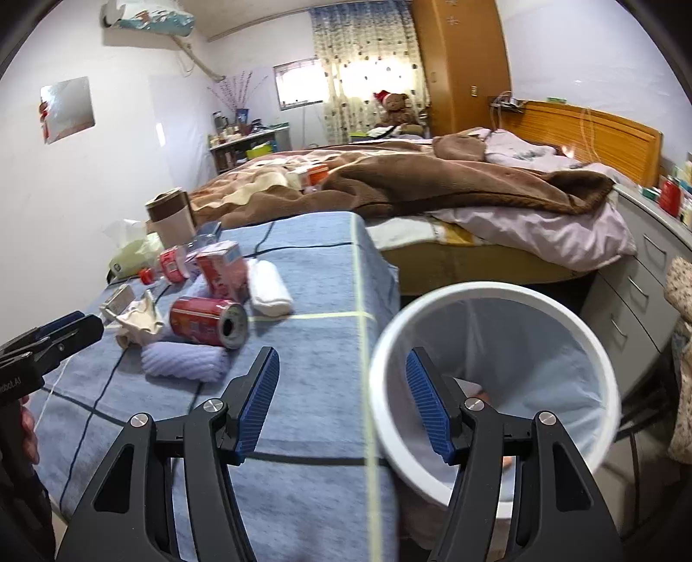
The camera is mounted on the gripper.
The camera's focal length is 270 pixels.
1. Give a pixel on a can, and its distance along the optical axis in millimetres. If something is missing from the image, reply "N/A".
(208,322), 235mm
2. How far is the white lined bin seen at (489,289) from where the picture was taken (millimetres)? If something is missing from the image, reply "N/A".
Its depth is about 261mm.
